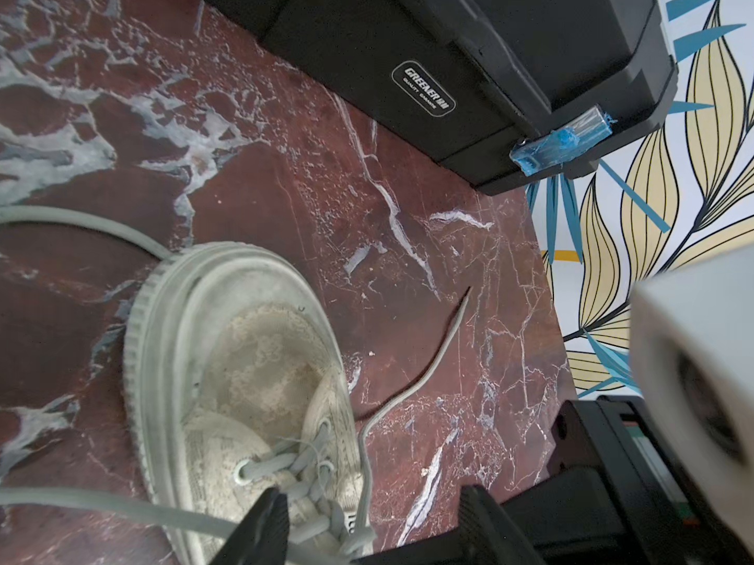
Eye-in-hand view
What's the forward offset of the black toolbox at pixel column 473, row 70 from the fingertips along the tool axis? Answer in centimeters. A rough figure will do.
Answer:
22 centimetres.
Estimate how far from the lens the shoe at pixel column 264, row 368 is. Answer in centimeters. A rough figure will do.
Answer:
16 centimetres.
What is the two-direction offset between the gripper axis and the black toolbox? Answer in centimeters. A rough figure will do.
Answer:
Right: 7 centimetres and up: 11 centimetres.
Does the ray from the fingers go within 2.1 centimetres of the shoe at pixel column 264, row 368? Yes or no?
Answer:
No.
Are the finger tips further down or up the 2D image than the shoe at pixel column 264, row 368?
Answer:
Down.
